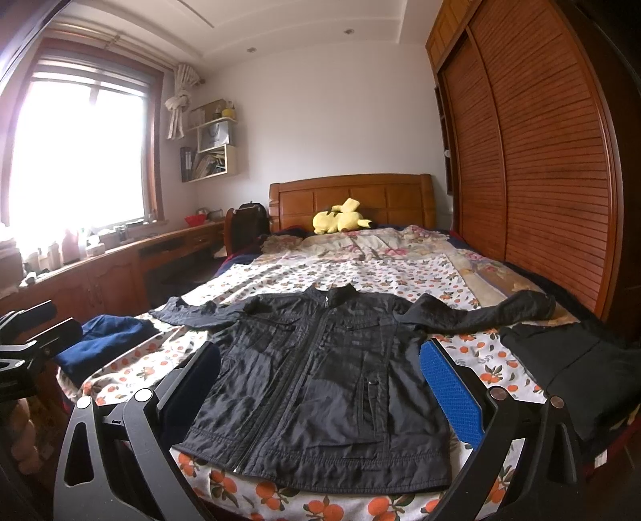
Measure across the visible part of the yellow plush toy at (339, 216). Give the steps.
True size ≈ 38.0 cm
Edge pixels: (312, 221), (358, 213)
Size in the image = √((358 - 312)² + (221 - 213)²) = 47 px
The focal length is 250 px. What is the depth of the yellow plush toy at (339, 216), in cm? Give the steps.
Distance = focal length · true size / size in the image = 250 · 38.0 / 47 = 202.1 cm
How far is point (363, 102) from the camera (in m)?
1.901
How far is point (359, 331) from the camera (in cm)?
61.7
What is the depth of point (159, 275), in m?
1.438
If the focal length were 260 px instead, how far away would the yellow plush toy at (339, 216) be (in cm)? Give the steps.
Distance = focal length · true size / size in the image = 260 · 38.0 / 47 = 210.2 cm
